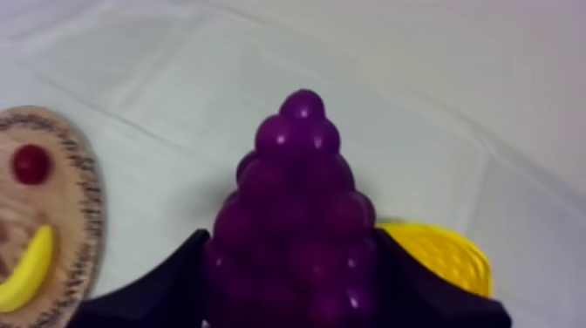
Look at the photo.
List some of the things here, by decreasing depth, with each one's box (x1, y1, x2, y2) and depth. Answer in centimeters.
1. round wooden plate: [0, 106, 103, 328], 30.9 cm
2. red ball: [11, 145, 51, 185], 28.6 cm
3. yellow plastic basket: [378, 222, 493, 297], 28.4 cm
4. yellow banana: [0, 225, 54, 312], 25.9 cm

